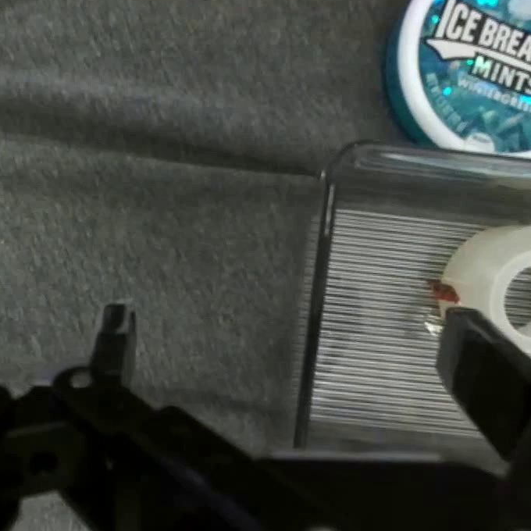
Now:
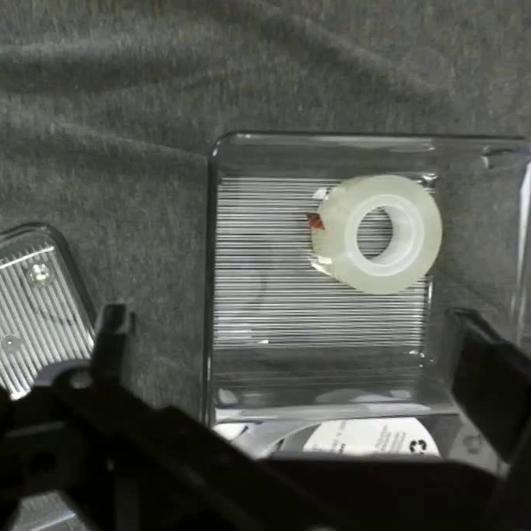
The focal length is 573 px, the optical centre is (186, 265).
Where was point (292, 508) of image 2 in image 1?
on the gripper
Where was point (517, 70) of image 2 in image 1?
hidden
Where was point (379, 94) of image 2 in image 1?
hidden
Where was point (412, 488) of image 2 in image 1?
on the gripper
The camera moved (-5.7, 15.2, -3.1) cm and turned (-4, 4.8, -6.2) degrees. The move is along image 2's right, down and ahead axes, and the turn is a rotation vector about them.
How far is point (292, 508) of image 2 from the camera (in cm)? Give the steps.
Match in image 1: it moves with the camera, so can't triangulate
Estimated depth ≈ 7.3 cm
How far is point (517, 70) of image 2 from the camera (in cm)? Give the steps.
Match in image 1: hidden, so can't triangulate
Estimated depth ≈ 28.1 cm
